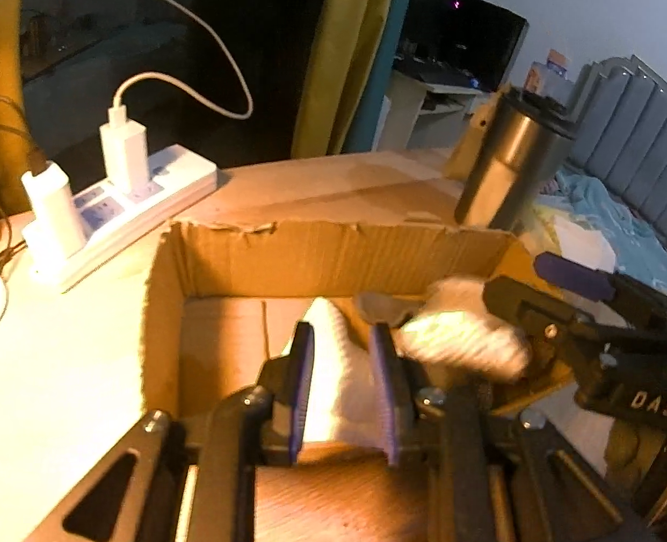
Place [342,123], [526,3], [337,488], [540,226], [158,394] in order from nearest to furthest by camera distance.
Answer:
[158,394], [337,488], [540,226], [342,123], [526,3]

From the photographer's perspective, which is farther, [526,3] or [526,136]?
[526,3]

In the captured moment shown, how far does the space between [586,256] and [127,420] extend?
43.9cm

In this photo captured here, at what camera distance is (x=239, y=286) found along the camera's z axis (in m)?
0.216

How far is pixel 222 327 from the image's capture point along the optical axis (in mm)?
205

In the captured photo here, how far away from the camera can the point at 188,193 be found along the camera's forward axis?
0.273 m

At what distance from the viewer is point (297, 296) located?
23.5cm

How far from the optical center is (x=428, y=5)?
1069 mm

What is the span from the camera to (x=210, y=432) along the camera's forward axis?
6.8 cm

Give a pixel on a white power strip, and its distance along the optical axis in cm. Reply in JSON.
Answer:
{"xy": [127, 211], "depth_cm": 22.6}

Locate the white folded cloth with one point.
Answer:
[347,388]

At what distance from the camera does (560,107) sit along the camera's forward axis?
0.794ft

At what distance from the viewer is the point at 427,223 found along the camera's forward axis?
21.9 centimetres

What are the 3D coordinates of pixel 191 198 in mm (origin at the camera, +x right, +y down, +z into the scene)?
(-132, -66, 282)

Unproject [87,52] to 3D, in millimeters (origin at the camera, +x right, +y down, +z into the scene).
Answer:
(-399, -340, 325)

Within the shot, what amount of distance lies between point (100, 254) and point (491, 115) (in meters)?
0.373

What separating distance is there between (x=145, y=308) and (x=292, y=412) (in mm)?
93

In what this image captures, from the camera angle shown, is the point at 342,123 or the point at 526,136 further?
the point at 342,123

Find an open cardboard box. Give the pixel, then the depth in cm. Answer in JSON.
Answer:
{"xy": [320, 254], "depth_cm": 21.1}

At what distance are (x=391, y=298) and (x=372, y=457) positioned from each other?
12.1 centimetres
